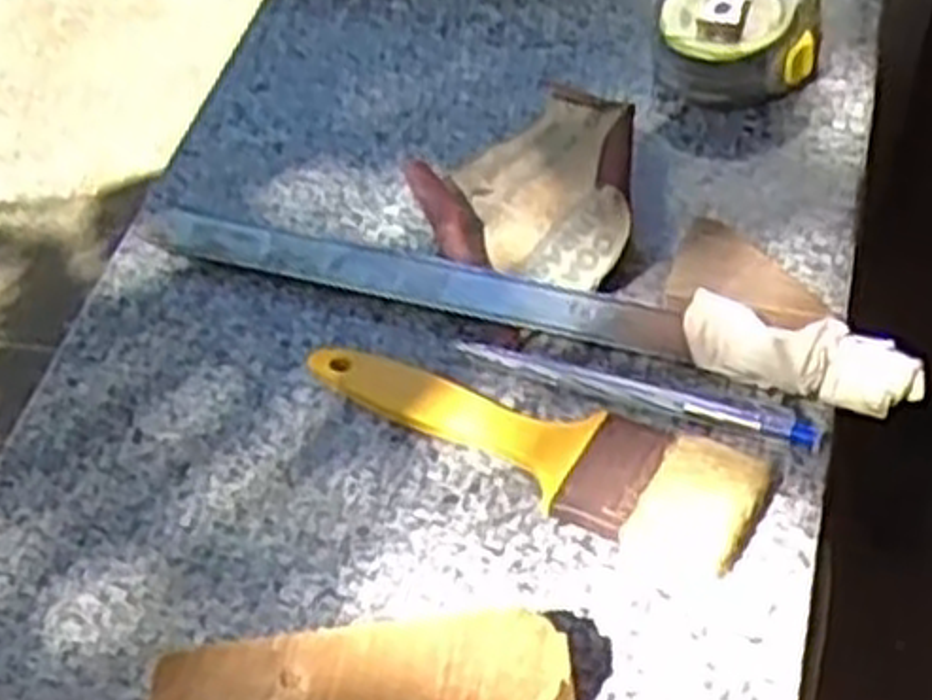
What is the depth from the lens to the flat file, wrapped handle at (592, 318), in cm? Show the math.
Opposite edges: (167, 211), (925, 392)
Actual size across the line of sight: about 30.2 cm
Size in the image = sqrt((925 - 167)^2 + (392 - 211)^2) = 779 px
Focal length: about 1340 px
Distance = focal length * actual size / size in the image = 1340 * 30.2 / 779 = 51.9 cm
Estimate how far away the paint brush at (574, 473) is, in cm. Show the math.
Opposite edges: (305, 362), (773, 488)
Actual size across the line of sight: about 17.3 cm
Size in the image = sqrt((773 - 305)^2 + (488 - 362)^2) = 485 px
Distance = focal length * actual size / size in the image = 1340 * 17.3 / 485 = 47.8 cm
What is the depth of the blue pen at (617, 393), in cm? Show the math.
Opposite edges: (458, 349), (821, 437)
Actual size across the line of sight: about 13.7 cm
Size in the image = sqrt((821 - 458)^2 + (437 - 349)^2) = 374 px
Distance = focal length * actual size / size in the image = 1340 * 13.7 / 374 = 49.1 cm
